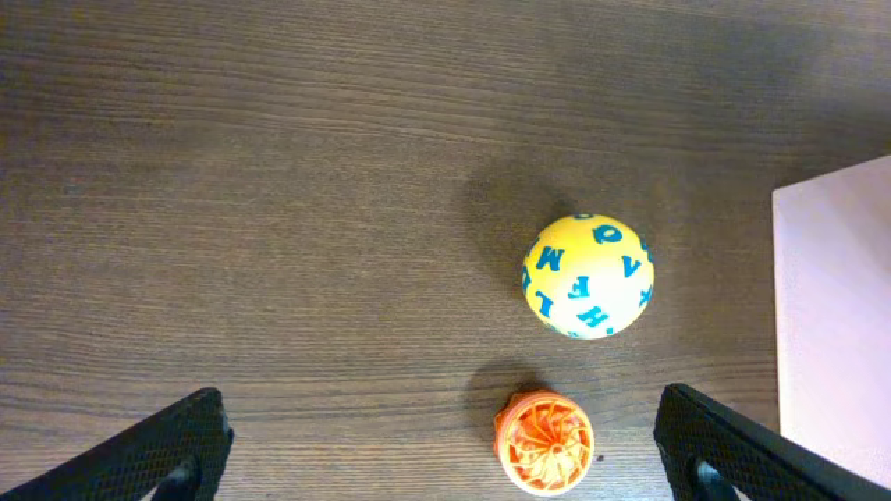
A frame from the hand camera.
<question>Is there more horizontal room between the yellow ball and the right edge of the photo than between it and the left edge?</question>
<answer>no</answer>
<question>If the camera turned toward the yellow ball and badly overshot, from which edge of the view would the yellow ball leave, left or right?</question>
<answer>left</answer>
